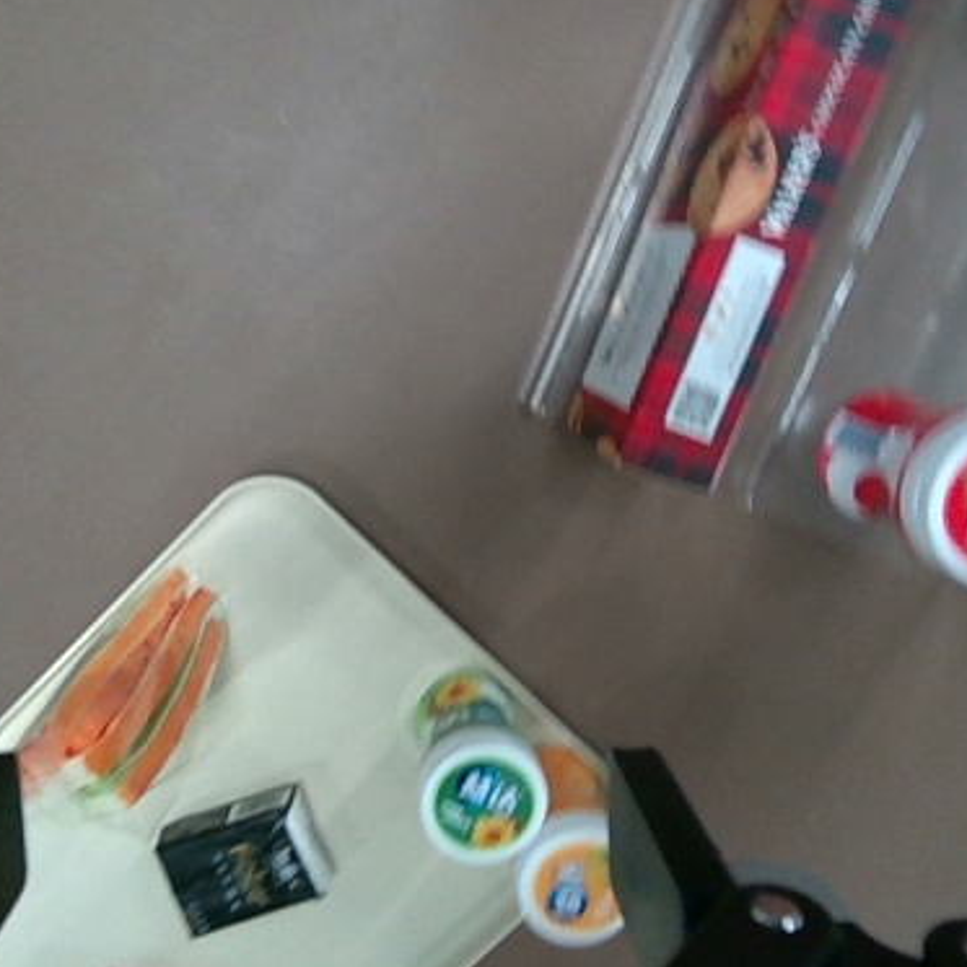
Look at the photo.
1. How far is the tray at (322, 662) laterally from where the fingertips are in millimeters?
The lateral move that lines the hand up with the tray at (322, 662) is 24 mm left.
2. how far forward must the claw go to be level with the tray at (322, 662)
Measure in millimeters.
Projected onto the approach axis, the distance from the fingertips to the tray at (322, 662) comes to 331 mm.
